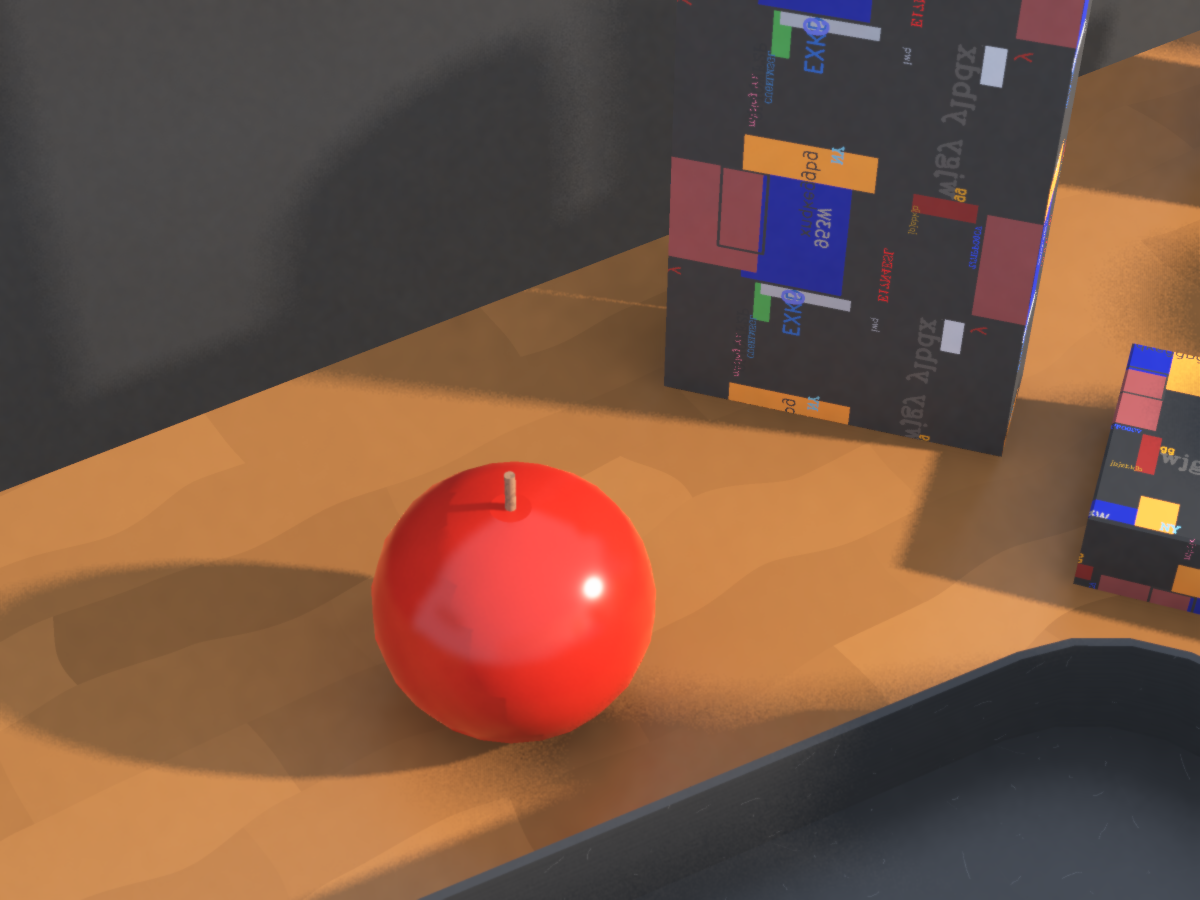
Operator: Compare the depth of the spot at (495, 299) and the spot at (350, 543); which is closer to the camera?
Robot: The spot at (350, 543).
Operator: Compare the depth of the spot at (386, 222) and the spot at (386, 581); which is closer to the camera?
Robot: The spot at (386, 581).
Operator: Compare the depth of the spot at (272, 415) and the spot at (119, 723); which is closer to the camera?
Robot: The spot at (119, 723).
Operator: the depth at the spot at (845, 380), in centimeters? Round it.
Robot: 59 centimeters.
Operator: Distance from the spot at (350, 543) to the spot at (845, 380), in centimeters? Round it.
Robot: 14 centimeters.
Operator: What's the distance between the spot at (495, 299) and the spot at (386, 222), in centimeters? Round it.
Robot: 7 centimeters.
